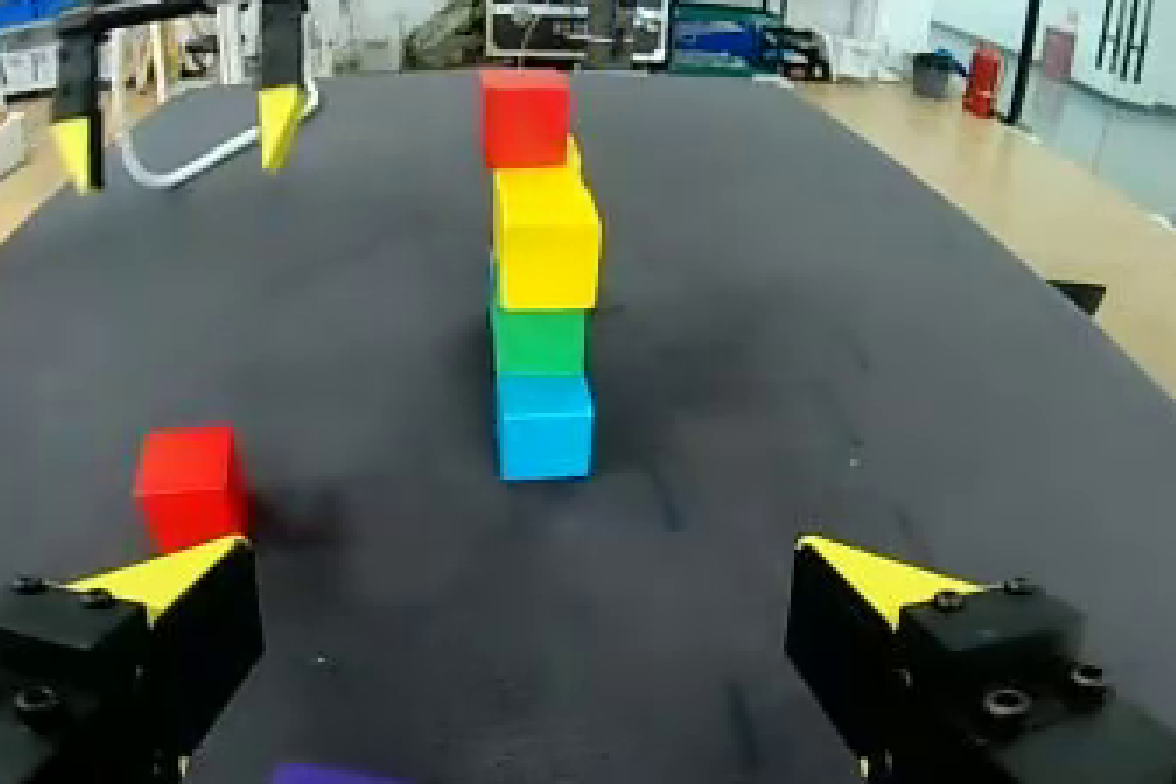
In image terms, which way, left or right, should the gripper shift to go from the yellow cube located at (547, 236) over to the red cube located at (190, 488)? left
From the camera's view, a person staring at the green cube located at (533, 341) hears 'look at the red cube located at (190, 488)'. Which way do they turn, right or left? left
